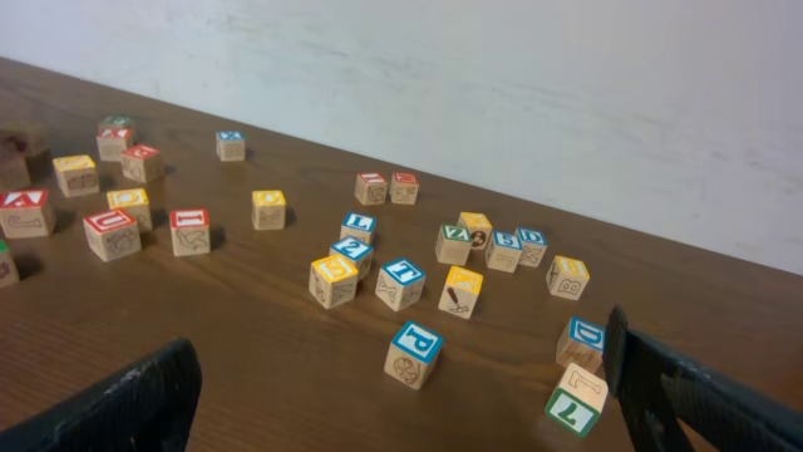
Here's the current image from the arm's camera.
Input: Sliding the green-edged block at x=567, y=409 straight sideways out of the frame, which way is the longer trip, left or right? Format: JSON
Output: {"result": "left"}
Input: With pixel x increasing to the right, is the green-edged block at x=567, y=409's x-coordinate minus the image centre's x positive or negative? Format: JSON
Output: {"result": "positive"}
